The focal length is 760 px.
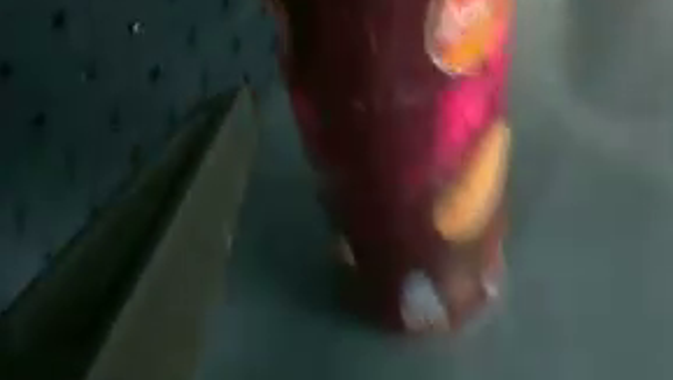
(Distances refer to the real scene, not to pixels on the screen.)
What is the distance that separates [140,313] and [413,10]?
4.17 inches

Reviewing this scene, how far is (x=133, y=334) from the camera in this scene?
0.089 metres

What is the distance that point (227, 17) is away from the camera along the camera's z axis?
0.364 m

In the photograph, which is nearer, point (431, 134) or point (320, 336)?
point (431, 134)

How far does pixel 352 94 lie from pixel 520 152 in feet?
0.570

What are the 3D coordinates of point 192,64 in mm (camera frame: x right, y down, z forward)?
(-62, -56, 352)

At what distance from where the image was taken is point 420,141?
211mm

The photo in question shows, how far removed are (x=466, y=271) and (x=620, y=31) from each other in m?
0.194

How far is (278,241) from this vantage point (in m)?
0.345

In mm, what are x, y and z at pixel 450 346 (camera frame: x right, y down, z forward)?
(46, 62, 300)

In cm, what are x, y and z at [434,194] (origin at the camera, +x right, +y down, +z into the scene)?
(3.0, 0.2, 23.2)

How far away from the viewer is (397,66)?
0.187 meters

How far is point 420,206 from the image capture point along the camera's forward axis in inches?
9.25

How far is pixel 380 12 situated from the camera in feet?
0.570

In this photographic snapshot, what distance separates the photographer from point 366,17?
6.91 inches

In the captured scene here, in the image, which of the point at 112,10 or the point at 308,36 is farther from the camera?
the point at 112,10

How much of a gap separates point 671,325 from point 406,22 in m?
0.184

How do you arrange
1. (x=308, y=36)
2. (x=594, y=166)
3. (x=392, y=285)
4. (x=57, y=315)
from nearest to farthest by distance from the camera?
(x=57, y=315), (x=308, y=36), (x=392, y=285), (x=594, y=166)

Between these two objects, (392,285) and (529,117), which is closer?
(392,285)

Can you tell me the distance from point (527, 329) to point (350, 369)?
2.79 inches

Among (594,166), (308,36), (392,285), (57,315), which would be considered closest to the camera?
(57,315)

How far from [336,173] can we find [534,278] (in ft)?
0.393

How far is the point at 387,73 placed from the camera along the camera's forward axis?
0.190m
